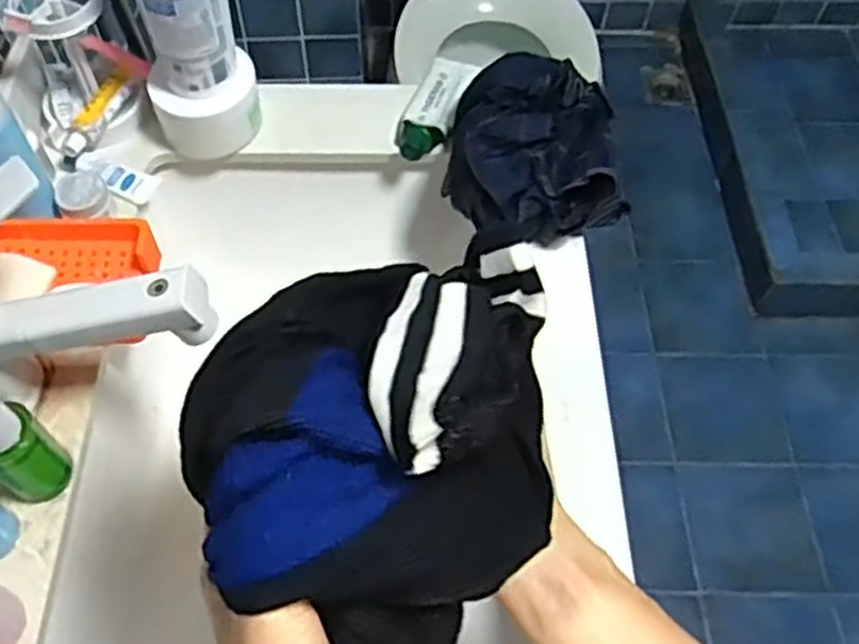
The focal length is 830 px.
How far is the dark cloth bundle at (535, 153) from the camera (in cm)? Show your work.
Edges: (535, 54), (536, 245)
Physical size ≈ 15.1 cm
Size in the image = √((536 − 535)² + (245 − 54)²) = 191 px
Depth = focal length × physical size ÷ size in the image = 830 × 15.1 ÷ 191 = 65.6 cm
